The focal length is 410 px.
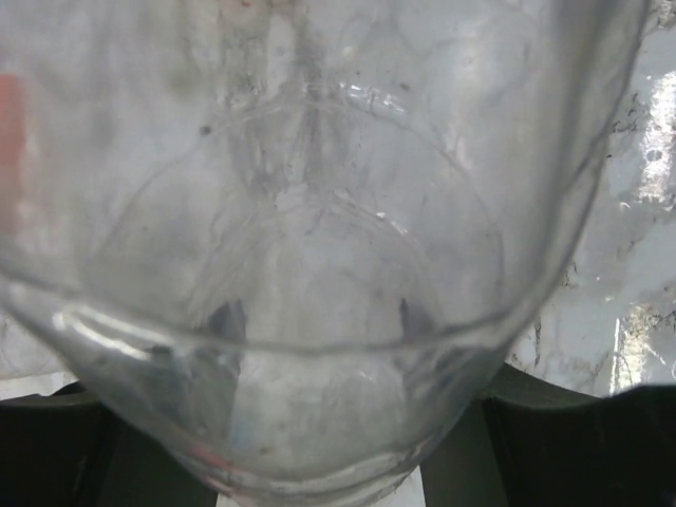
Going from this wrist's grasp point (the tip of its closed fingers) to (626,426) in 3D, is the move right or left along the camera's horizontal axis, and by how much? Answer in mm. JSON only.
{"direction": "right", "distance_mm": 32}

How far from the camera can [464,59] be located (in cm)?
27.0

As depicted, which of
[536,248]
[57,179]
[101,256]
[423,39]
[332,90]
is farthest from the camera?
[57,179]

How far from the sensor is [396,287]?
0.922 ft

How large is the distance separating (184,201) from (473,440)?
0.327 metres

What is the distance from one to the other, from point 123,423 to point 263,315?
24.4cm

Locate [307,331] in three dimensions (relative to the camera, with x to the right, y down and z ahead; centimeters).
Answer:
(-2.4, 5.3, 30.1)

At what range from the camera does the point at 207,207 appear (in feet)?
1.120

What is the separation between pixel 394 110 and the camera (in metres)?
0.289

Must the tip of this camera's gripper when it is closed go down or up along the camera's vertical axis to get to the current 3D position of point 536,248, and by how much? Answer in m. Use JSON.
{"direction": "up", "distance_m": 0.025}

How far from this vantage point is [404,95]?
28.6cm

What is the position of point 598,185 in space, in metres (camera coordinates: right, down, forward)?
(0.151, -0.043, 0.240)

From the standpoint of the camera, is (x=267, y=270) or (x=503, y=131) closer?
(x=503, y=131)

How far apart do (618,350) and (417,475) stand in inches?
5.87

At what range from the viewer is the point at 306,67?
0.316m

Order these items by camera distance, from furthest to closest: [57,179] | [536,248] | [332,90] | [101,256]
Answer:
1. [57,179]
2. [101,256]
3. [332,90]
4. [536,248]

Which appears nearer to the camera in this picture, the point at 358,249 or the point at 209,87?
the point at 358,249

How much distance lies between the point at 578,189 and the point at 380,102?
141 mm

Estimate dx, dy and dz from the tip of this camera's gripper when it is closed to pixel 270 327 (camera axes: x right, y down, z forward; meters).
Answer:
(-0.045, 0.032, 0.154)

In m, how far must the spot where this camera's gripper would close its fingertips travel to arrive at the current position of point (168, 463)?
0.077

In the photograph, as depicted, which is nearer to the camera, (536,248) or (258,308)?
(536,248)

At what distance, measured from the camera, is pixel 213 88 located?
1.151ft

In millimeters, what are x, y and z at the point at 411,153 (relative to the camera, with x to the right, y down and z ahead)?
(48, -72, 283)

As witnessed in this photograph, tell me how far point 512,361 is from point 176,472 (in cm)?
22.2

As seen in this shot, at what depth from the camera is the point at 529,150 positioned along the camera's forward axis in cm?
25.4

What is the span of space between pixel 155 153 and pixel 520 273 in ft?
1.034

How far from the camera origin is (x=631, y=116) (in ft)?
0.768
